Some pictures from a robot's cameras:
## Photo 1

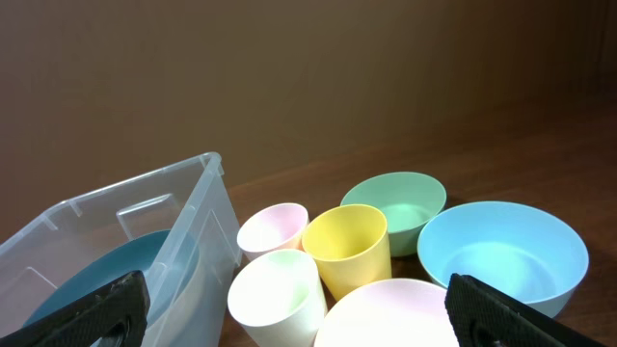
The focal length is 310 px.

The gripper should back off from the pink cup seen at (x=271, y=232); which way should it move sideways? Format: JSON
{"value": "right"}

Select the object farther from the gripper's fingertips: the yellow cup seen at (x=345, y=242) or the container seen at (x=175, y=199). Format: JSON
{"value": "container"}

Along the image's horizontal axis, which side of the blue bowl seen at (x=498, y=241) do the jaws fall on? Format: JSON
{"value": "left"}

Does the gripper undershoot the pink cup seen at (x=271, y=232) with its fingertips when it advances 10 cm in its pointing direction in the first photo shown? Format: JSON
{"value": true}

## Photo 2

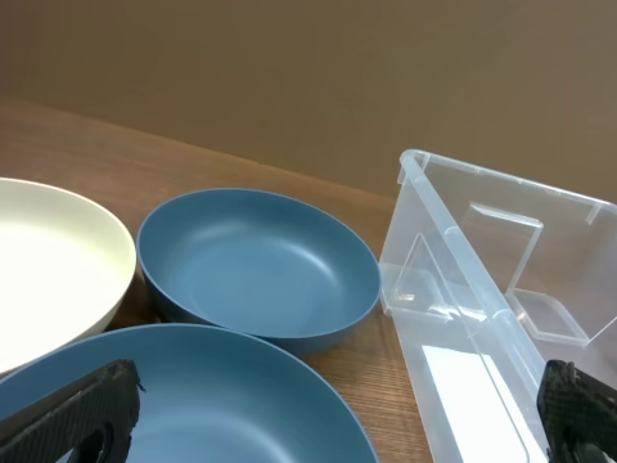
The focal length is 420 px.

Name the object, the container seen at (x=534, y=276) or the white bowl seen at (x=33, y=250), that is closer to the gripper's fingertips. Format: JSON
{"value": "white bowl"}

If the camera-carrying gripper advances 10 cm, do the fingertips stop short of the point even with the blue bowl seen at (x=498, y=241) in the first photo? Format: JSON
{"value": true}

